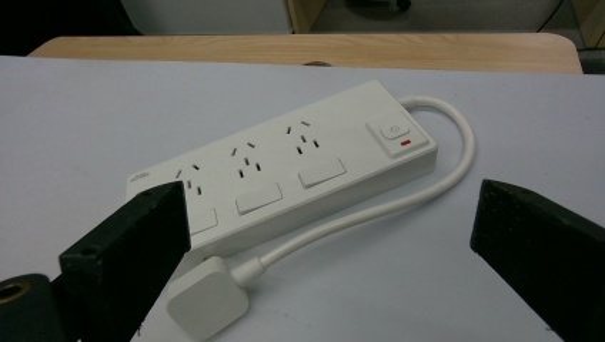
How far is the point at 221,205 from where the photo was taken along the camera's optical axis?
0.664 ft

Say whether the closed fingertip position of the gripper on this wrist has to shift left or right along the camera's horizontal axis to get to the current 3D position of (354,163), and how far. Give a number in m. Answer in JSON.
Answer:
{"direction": "right", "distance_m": 0.026}

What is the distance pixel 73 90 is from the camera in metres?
0.39

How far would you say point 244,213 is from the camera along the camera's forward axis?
19.5cm

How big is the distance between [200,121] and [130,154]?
2.83 inches

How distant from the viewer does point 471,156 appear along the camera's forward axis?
211 mm

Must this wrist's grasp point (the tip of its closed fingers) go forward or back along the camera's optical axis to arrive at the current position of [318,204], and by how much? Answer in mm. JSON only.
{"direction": "forward", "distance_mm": 86}

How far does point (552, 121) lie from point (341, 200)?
0.17 meters

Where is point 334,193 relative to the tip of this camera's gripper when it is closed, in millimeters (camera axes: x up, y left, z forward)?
(-5, -12, 83)

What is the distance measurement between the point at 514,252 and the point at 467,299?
101 millimetres

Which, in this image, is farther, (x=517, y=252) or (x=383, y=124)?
(x=383, y=124)

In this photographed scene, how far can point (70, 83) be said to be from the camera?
0.41m

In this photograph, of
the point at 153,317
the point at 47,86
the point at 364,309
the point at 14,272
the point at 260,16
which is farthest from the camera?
the point at 260,16

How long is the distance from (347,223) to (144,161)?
202 mm

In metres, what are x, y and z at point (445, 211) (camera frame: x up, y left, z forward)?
(-0.025, -0.092, 0.196)

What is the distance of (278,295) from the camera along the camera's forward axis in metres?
0.18

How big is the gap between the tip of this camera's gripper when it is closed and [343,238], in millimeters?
95

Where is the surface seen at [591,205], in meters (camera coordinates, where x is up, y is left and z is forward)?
(-0.020, -0.171, 0.181)

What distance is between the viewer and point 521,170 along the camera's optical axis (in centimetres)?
20.4

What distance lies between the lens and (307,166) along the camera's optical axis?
0.686ft

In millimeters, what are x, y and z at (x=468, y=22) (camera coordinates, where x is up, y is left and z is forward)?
(679, -759, 1391)

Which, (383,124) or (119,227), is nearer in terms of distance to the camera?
(119,227)

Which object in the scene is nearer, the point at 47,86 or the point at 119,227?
the point at 119,227

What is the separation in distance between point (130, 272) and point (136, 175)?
0.19 metres

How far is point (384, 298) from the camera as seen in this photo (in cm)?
17.2

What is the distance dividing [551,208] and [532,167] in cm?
16.3

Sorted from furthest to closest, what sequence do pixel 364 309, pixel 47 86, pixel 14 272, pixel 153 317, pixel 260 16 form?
1. pixel 260 16
2. pixel 47 86
3. pixel 14 272
4. pixel 153 317
5. pixel 364 309
